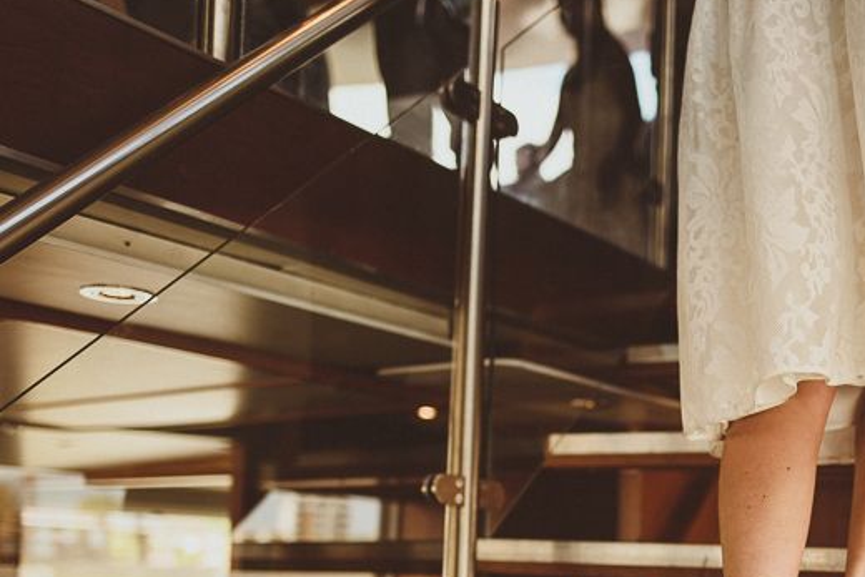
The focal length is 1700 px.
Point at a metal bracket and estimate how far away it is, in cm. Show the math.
Position in the image: (456, 491)
Endpoints: (421, 486), (504, 496)
Size in pixels = √((504 - 421)² + (496 - 486)²) = 84 px
Actual size ≈ 11.0 cm
Depth = focal length · actual size / size in pixels = 1700 · 11.0 / 84 = 222.6 cm
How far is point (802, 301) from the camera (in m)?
1.751
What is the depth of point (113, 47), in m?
2.001
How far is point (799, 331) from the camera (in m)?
1.745
